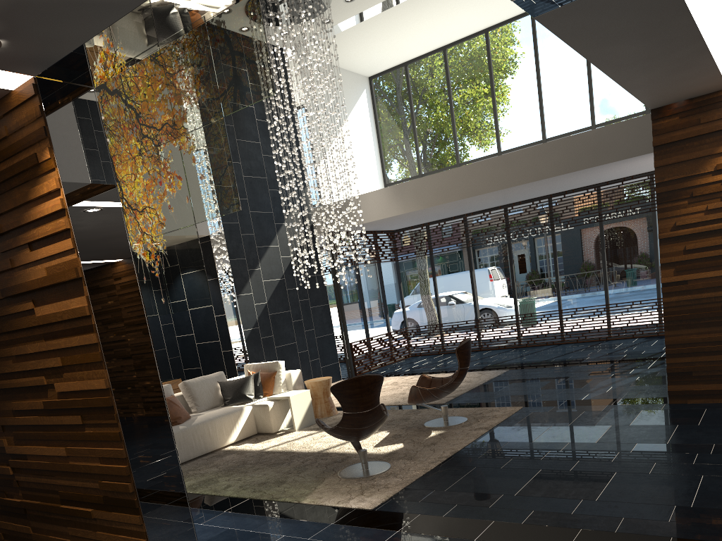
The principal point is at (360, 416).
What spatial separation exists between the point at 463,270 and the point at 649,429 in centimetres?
789

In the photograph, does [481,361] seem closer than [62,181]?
No

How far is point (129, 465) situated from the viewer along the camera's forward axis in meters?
3.21

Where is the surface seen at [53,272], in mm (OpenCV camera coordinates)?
(-1587, -742, 3143)

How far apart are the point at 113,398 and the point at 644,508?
3.19 m

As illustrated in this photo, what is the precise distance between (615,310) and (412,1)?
620cm

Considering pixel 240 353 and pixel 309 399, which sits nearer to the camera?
pixel 309 399

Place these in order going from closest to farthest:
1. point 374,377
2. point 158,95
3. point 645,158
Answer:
1. point 158,95
2. point 374,377
3. point 645,158

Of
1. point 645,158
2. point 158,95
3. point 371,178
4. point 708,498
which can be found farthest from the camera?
point 371,178

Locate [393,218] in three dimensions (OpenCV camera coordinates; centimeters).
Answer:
(58, -359, 1102)

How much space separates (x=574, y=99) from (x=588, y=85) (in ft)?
0.95

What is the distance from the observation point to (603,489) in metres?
4.21

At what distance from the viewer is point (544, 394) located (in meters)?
7.55

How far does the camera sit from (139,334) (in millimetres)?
3266

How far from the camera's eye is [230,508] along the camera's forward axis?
512cm

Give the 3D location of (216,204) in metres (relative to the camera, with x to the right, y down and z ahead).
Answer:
(-0.96, -1.41, 4.05)

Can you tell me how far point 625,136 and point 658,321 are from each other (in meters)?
3.66

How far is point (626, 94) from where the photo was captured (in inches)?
402

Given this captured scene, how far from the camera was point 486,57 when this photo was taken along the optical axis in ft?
37.2

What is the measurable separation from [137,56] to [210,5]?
1.78 ft

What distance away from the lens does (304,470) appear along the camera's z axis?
19.2 feet

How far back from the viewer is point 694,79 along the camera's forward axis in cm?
479

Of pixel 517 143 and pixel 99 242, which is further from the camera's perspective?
pixel 517 143
